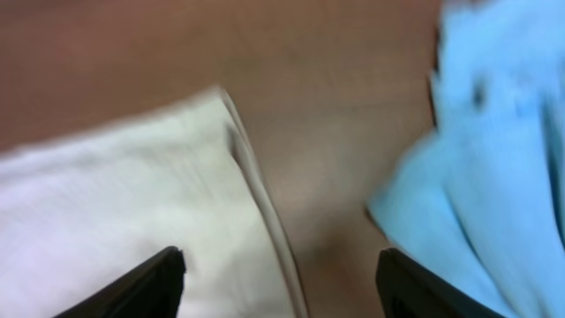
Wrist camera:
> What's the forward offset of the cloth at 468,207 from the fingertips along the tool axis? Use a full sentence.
The gripper's remaining advance to be level with the cloth at 468,207 is 2.6 inches.
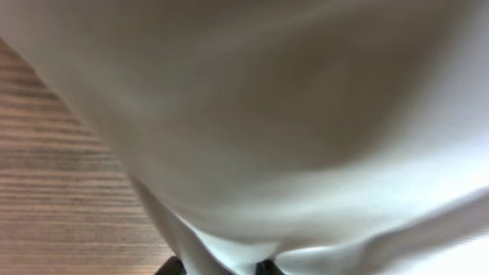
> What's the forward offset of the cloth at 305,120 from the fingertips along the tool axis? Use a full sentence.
The gripper's remaining advance to be level with the cloth at 305,120 is 0.6 inches.
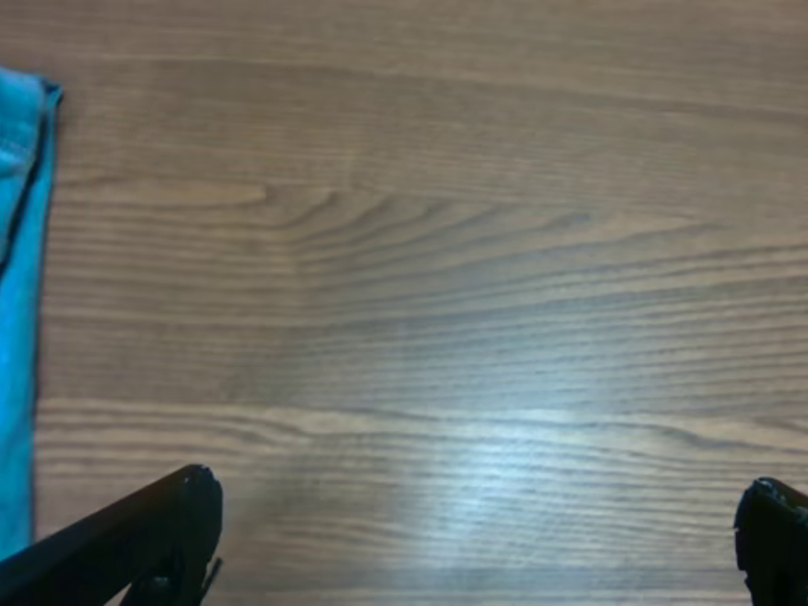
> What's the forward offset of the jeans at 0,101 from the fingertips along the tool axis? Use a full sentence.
The gripper's remaining advance to be level with the jeans at 0,101 is 8.0 inches.
